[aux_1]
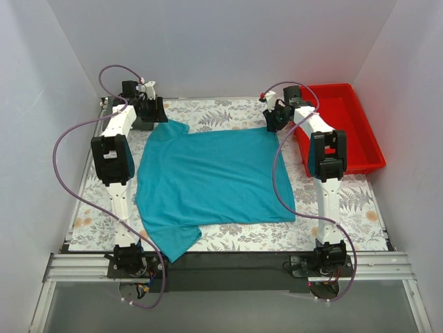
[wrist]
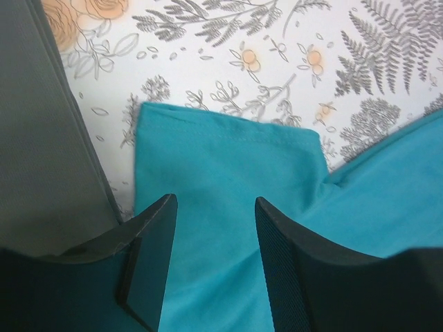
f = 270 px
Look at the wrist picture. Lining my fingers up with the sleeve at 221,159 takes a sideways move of 5 millimetres right.
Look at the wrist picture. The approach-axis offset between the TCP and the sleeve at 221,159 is 53 millimetres.
